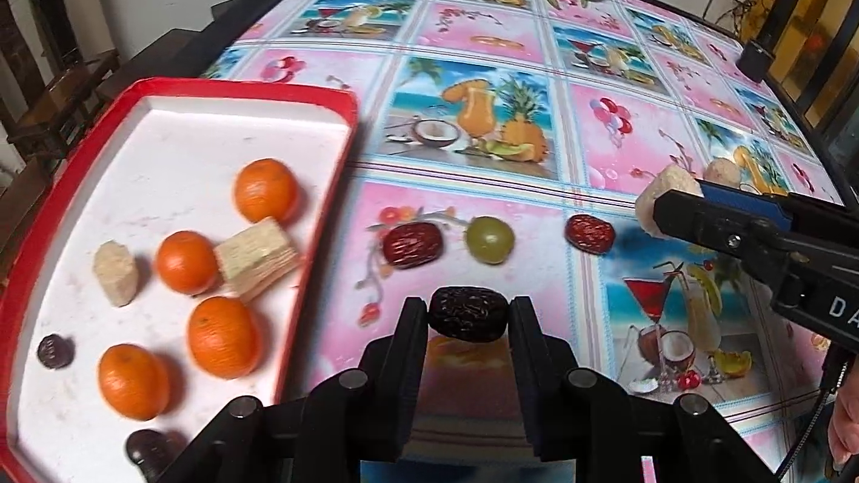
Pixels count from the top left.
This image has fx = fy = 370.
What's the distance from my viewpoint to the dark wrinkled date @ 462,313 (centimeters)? 12 cm.
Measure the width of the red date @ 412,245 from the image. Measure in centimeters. 2 cm.
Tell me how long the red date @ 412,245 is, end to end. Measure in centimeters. 3 cm.
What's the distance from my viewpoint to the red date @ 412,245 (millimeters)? 181 mm.
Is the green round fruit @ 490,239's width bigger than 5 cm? No.
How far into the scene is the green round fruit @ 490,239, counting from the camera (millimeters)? 187 mm.
